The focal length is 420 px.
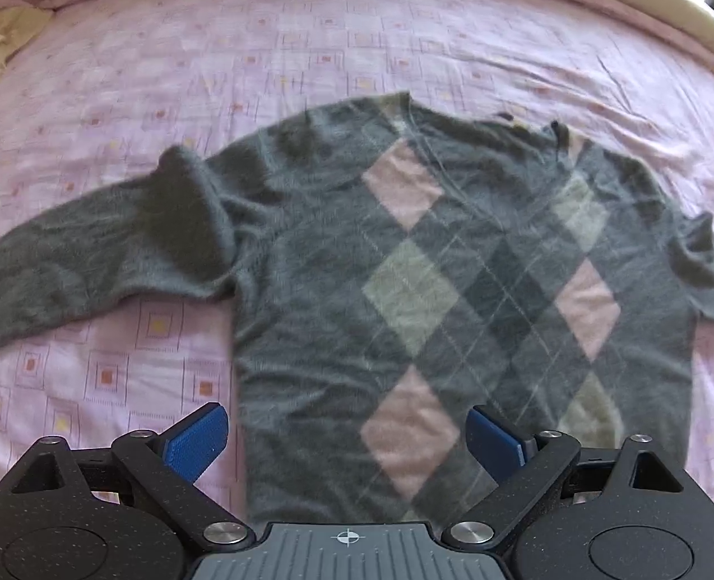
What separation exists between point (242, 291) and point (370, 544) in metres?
0.236

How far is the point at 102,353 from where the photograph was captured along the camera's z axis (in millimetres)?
267

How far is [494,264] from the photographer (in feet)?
1.017

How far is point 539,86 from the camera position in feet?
1.330

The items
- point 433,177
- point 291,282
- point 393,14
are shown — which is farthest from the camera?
point 393,14

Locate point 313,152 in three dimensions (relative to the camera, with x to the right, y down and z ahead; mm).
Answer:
(-36, -114, 332)

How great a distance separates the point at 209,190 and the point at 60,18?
0.553m

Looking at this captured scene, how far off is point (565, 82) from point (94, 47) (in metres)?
0.595

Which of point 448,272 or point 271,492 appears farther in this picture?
point 448,272

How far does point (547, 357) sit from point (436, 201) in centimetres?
14.9

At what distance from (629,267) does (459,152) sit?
0.607 ft

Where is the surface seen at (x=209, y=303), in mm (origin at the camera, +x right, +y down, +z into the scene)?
(-105, 9, 285)

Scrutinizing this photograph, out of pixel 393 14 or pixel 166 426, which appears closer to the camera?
pixel 166 426

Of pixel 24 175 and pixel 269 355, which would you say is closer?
pixel 269 355

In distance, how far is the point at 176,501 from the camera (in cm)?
6.6

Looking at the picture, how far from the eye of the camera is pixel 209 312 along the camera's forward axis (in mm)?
283

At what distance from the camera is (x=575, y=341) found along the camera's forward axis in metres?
0.291

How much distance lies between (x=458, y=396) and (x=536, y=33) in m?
0.498

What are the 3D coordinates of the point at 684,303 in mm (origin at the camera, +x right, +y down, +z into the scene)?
(310, 7, 306)

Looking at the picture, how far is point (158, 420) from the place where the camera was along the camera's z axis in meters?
0.254

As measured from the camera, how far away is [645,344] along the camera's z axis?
0.961ft

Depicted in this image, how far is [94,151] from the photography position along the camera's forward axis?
1.094 ft

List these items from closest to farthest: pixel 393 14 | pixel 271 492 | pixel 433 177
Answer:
1. pixel 271 492
2. pixel 433 177
3. pixel 393 14
